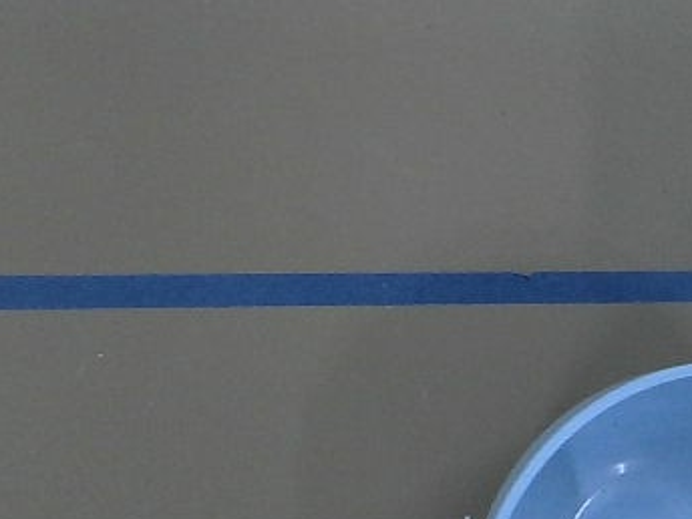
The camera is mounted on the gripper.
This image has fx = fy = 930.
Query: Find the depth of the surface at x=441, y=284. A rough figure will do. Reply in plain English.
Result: Close to 29 cm.
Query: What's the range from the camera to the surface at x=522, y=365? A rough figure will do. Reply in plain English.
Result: Close to 29 cm.
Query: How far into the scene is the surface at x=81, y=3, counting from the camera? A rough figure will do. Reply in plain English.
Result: 28 cm from the camera.
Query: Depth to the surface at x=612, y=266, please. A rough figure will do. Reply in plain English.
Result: Roughly 29 cm from the viewpoint.
